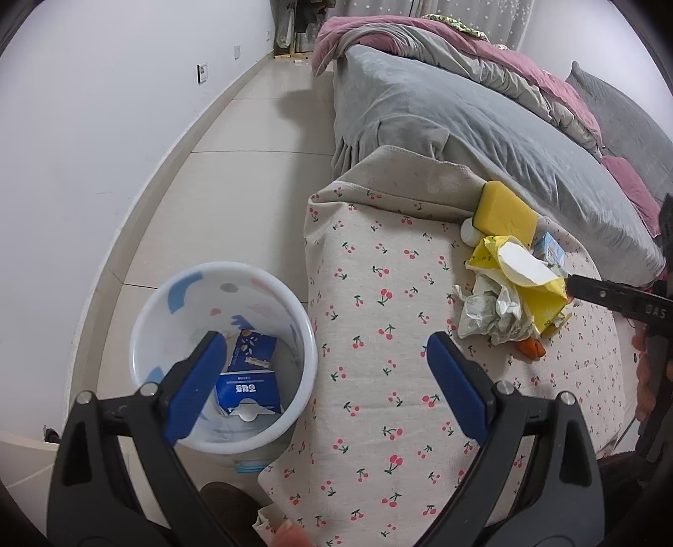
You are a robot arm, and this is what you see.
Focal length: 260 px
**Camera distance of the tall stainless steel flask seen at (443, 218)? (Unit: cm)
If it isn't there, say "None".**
None

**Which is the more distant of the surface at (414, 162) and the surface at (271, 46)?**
The surface at (271, 46).

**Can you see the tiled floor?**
Yes.

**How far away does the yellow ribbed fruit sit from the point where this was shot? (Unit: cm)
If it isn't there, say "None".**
None

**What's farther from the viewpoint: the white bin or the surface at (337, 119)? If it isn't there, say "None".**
The surface at (337, 119).

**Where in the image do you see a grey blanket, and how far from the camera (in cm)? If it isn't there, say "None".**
(483, 121), 25.6 centimetres

